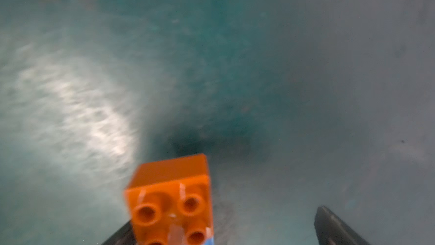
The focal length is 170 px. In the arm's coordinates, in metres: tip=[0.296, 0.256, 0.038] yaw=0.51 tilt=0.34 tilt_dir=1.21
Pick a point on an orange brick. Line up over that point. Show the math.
Orange brick: pixel (169, 204)
Spot straight below the gripper: (220, 190)
Offset right in the picture ≈ -0.030 m
Offset up in the picture ≈ 0.025 m, after correcting for the viewing angle (in raw pixels, the point is below the landing spot)
Picture right, in the arm's axes = (cos(yaw), sin(yaw)) = (cos(0.51), sin(0.51)) = (0.873, 0.488)
Picture up, in the arm's axes = (-sin(yaw), cos(yaw)) = (-0.488, 0.873)
Move = offset right × picture right + offset up × picture up = -0.030 × (0.873, 0.488) + 0.025 × (-0.488, 0.873) = (-0.038, 0.007) m
New position = tip + move = (0.296, 0.256) + (-0.038, 0.007) = (0.258, 0.263) m
Length of the move = √((-0.038)² + 0.007²) = 0.039 m
Lined up already (within 0.02 m)? 0.039 ≥ 0.02, so no
